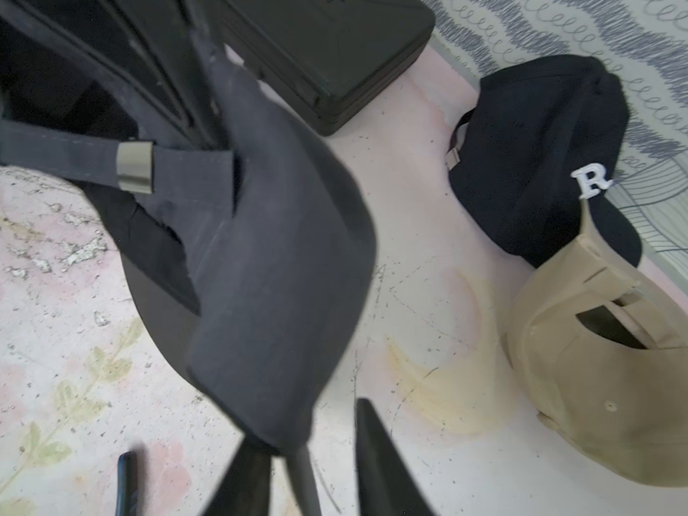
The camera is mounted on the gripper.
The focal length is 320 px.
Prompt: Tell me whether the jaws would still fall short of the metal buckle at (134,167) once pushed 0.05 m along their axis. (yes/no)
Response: no

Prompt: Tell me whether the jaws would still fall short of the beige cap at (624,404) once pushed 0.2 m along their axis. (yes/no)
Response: no

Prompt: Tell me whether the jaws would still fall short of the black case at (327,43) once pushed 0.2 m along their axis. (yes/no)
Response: yes

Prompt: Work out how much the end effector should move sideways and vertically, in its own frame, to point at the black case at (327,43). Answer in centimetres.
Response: right by 1.5 cm / up by 10.9 cm

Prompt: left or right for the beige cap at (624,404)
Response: right

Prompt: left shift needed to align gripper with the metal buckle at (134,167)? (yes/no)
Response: yes

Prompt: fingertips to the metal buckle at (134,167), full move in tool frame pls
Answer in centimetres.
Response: left by 5.6 cm / up by 6.2 cm / forward by 3.5 cm

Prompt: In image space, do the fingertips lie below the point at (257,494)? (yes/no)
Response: no

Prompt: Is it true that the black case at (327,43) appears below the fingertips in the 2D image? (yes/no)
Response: no

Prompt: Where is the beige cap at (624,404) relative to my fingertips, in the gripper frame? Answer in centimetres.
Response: right by 28.3 cm / down by 16.7 cm / forward by 13.6 cm

